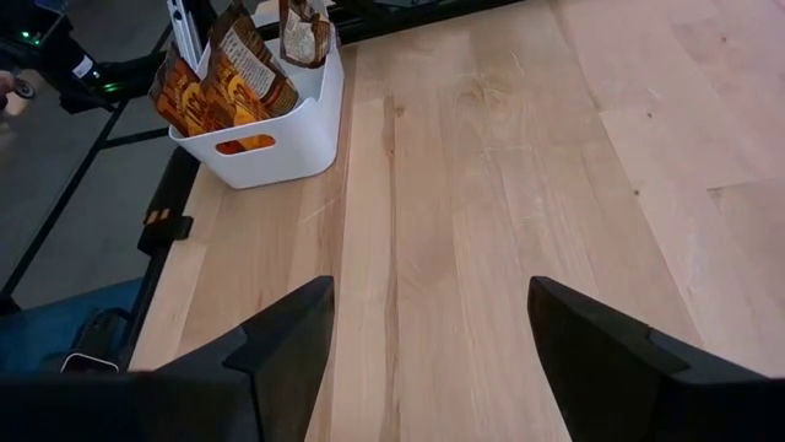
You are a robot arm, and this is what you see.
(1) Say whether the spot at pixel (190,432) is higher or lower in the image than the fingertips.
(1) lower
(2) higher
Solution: (1) lower
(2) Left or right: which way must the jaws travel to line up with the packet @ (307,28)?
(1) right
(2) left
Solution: (2) left
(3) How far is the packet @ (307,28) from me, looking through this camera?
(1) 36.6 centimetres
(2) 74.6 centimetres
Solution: (1) 36.6 centimetres
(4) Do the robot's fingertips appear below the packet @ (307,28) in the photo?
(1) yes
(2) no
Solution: (1) yes
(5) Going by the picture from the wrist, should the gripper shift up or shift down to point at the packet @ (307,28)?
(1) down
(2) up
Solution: (2) up
